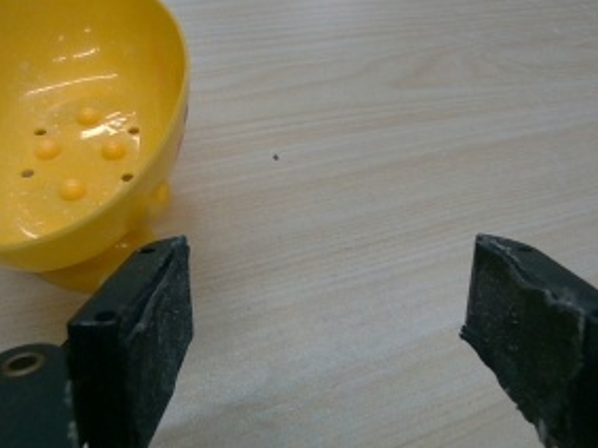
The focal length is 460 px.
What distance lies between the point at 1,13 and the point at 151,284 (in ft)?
0.432

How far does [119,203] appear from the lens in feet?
0.355

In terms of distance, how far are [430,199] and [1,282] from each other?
16.4 centimetres

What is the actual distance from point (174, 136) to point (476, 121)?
0.175 meters

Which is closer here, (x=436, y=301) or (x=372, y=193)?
(x=436, y=301)

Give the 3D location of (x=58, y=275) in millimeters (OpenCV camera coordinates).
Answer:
(-71, 15, 134)

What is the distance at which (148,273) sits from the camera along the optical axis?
0.080 metres

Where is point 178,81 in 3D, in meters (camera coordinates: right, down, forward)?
(-0.039, -0.046, 0.149)

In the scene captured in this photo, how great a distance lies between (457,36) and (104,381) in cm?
30.5

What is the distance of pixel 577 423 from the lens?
0.069m

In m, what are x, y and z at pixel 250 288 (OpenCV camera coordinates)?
(-0.017, 0.022, 0.158)

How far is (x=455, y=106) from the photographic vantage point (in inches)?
9.75

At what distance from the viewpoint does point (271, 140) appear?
8.17 inches

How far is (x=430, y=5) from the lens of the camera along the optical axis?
325 millimetres

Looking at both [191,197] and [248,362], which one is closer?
[248,362]

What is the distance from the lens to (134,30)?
0.167 m

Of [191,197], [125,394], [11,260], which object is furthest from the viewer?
[191,197]

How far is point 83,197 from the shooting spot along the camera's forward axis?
0.143m

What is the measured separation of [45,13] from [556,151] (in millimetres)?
238

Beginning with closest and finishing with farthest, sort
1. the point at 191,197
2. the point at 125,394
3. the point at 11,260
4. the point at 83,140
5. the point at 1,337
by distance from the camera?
the point at 125,394 → the point at 11,260 → the point at 1,337 → the point at 83,140 → the point at 191,197

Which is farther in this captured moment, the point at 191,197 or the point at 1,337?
the point at 191,197

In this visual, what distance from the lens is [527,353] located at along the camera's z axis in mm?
79

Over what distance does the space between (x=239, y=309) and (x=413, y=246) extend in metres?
0.073
